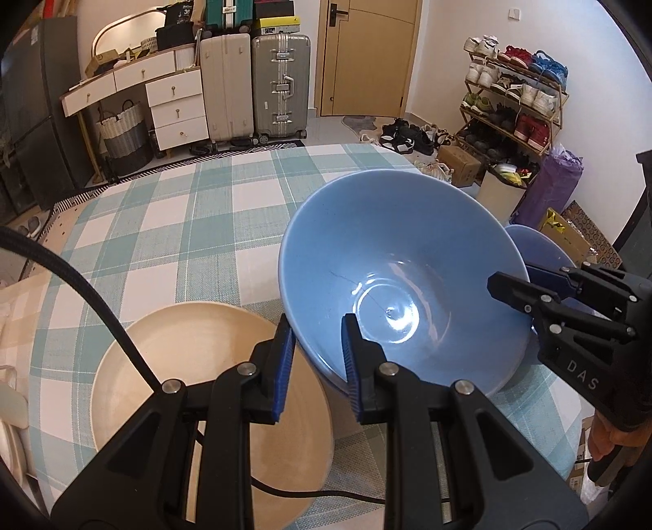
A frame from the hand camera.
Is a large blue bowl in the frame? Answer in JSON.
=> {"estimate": true}
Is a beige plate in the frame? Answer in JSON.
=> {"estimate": true}
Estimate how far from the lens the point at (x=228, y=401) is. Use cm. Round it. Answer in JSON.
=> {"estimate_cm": 7}
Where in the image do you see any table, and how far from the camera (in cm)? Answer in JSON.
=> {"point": [183, 212], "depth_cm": 41}
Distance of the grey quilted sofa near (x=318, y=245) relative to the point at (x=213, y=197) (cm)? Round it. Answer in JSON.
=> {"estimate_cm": null}
